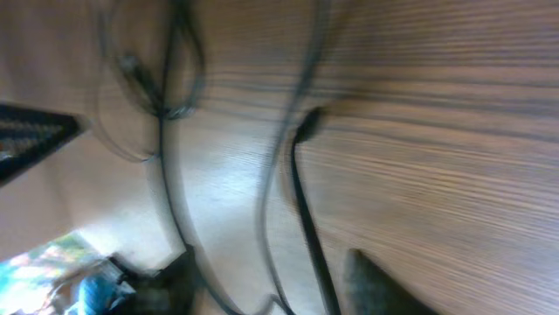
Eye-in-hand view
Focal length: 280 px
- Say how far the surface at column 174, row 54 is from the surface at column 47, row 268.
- 2.485 m.
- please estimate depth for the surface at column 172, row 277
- 0.069 m.
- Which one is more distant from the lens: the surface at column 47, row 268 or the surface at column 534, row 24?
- The surface at column 47, row 268.
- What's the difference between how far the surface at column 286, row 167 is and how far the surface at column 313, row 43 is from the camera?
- 0.044 m.
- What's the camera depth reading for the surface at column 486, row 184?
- 0.129 m.
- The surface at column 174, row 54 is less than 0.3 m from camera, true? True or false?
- True.
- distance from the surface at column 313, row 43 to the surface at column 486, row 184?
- 0.113 m.
